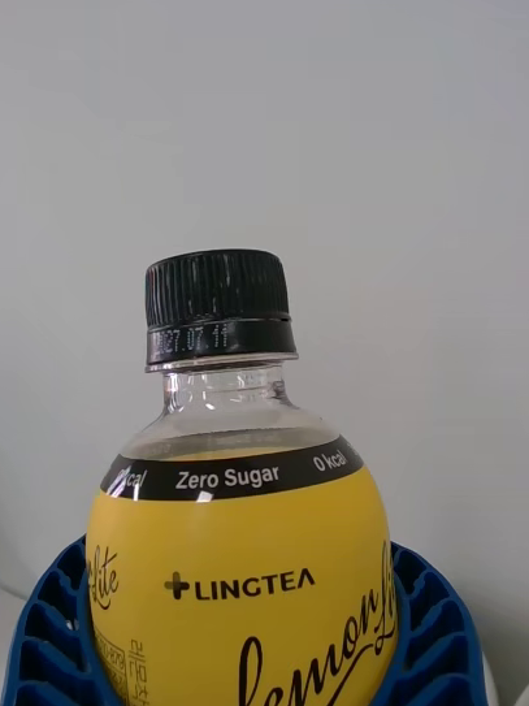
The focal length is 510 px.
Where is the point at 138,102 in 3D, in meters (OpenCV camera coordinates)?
(-0.087, -0.172, 0.351)

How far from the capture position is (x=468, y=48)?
25.1 centimetres

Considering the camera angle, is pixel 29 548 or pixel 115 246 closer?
pixel 115 246

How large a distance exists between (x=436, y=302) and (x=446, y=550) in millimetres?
164

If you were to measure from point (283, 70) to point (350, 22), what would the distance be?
43mm

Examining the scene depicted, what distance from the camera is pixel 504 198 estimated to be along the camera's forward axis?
0.261m

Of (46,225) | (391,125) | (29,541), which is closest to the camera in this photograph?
(391,125)

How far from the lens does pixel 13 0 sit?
1.235ft

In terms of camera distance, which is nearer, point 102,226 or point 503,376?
point 503,376

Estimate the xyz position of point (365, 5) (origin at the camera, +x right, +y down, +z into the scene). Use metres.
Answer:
(0.052, -0.178, 0.267)

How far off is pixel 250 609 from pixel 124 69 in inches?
14.57

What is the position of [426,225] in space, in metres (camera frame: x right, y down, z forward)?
(0.088, -0.069, 0.284)

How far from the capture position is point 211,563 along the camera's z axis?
0.259ft

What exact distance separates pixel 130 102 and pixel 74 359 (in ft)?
0.719

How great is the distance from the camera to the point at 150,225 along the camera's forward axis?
1.229ft

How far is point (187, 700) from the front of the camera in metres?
0.078

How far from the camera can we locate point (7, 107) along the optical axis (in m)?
0.405

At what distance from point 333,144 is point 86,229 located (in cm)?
21.1

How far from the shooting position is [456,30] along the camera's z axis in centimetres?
25.1

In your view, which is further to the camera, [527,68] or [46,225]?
[46,225]

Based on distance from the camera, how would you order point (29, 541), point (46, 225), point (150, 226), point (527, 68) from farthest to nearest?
point (29, 541)
point (46, 225)
point (150, 226)
point (527, 68)

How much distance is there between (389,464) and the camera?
0.340 metres

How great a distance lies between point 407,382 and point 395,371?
0.033 feet
